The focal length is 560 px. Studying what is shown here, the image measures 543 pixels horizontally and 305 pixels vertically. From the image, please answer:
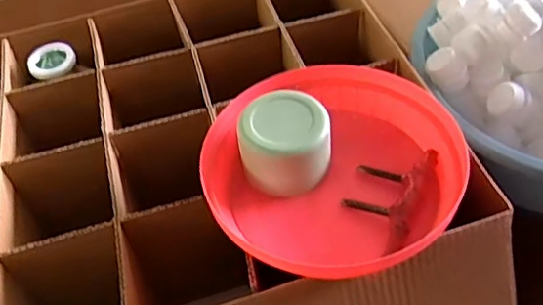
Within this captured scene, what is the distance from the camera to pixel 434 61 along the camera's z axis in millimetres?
666

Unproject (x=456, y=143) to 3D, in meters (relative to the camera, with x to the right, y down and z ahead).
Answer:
(0.169, -0.008, 0.514)

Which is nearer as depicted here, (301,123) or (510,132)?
(301,123)

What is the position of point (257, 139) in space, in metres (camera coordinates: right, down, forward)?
(-0.013, -0.012, 0.506)

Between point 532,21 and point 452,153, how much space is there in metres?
0.239

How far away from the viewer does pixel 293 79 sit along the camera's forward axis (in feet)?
1.944

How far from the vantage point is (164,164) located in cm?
66.3

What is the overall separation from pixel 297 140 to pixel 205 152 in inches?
3.39

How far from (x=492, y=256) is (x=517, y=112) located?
0.194 meters

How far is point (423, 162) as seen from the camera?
535 millimetres

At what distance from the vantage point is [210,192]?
19.68 inches

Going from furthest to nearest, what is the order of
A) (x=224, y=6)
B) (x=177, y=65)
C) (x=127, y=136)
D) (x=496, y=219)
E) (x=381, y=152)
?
(x=224, y=6)
(x=177, y=65)
(x=127, y=136)
(x=381, y=152)
(x=496, y=219)

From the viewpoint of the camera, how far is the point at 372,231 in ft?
1.615

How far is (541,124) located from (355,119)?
0.219 metres

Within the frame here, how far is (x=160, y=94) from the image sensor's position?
0.725m

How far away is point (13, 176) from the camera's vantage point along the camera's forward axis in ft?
2.004

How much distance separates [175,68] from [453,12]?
1.173 feet

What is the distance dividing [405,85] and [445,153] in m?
0.078

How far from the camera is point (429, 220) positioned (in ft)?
1.619

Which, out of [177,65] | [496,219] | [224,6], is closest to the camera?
[496,219]

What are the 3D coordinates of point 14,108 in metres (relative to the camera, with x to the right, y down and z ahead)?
(-0.314, -0.054, 0.687)

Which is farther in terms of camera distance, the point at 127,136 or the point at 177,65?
the point at 177,65

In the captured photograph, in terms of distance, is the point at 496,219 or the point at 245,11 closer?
the point at 496,219
